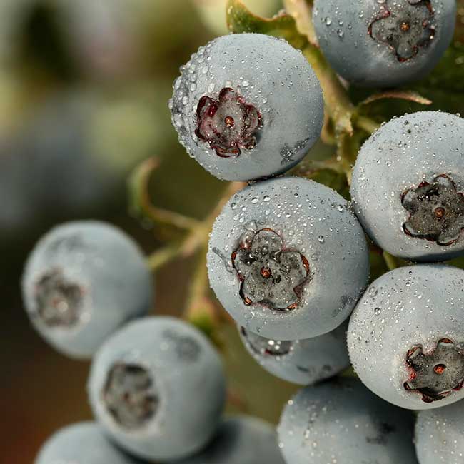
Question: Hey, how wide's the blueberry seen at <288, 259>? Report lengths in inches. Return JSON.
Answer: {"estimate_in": 0.6}

